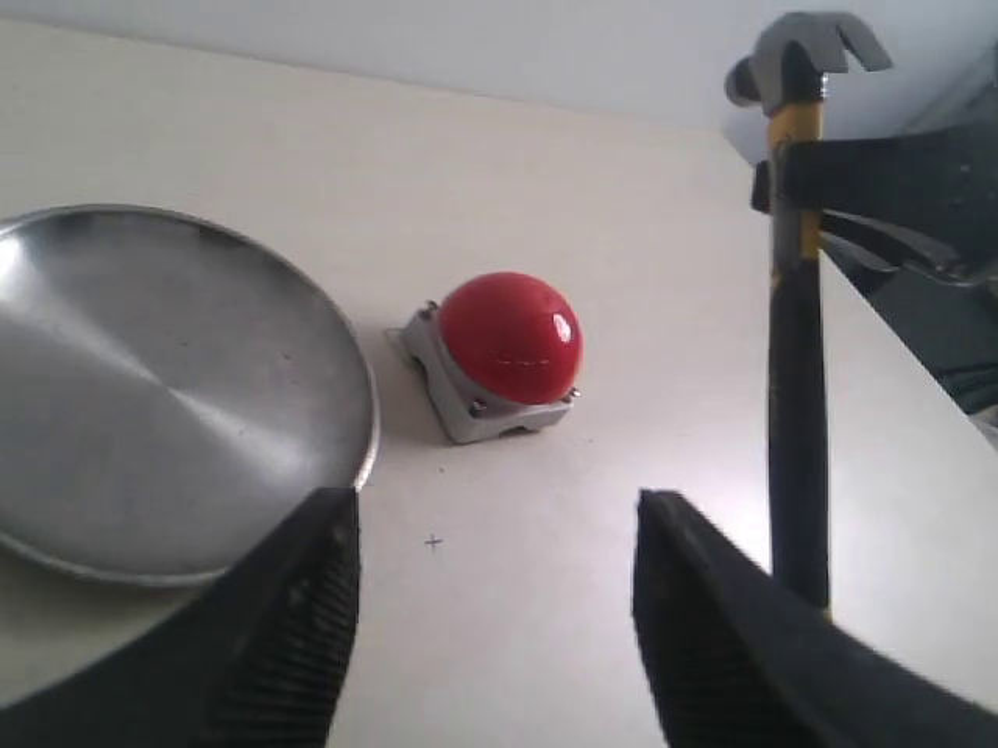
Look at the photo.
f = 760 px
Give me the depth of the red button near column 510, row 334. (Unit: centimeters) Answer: 41.4cm
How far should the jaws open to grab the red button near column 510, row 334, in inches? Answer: 3.1in
